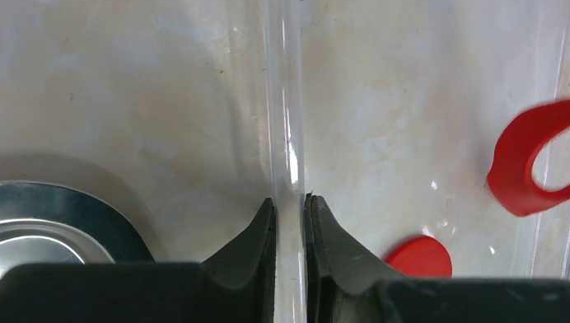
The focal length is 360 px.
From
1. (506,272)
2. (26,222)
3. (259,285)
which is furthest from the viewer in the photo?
(506,272)

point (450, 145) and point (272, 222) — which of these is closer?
point (272, 222)

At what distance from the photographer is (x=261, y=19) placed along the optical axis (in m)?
0.13

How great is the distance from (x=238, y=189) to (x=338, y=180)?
5.0cm

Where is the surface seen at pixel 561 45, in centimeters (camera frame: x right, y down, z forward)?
(18.8, -7.9, 23.3)

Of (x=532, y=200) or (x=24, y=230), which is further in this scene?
(x=532, y=200)

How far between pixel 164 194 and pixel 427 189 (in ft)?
0.47

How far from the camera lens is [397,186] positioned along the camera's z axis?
0.619 ft

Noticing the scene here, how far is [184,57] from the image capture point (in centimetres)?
12.1

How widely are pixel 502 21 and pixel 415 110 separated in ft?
0.26

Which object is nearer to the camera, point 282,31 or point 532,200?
point 282,31

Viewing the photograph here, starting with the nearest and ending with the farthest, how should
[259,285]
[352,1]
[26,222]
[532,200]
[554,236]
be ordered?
[259,285] < [26,222] < [352,1] < [532,200] < [554,236]

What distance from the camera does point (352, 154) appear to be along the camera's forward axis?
0.17 meters

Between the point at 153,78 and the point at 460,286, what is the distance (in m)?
0.11

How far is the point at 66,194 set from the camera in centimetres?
10.7

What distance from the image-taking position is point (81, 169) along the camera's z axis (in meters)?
0.12

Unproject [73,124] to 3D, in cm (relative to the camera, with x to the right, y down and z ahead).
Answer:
(-6.5, -1.2, 11.1)

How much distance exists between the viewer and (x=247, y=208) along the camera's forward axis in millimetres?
148

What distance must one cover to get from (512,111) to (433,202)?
84 mm

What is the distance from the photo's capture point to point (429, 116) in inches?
7.36

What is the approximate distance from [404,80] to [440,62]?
0.086ft

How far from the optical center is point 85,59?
108 mm

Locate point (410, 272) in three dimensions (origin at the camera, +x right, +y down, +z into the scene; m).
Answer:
(0.073, 0.064, 0.204)
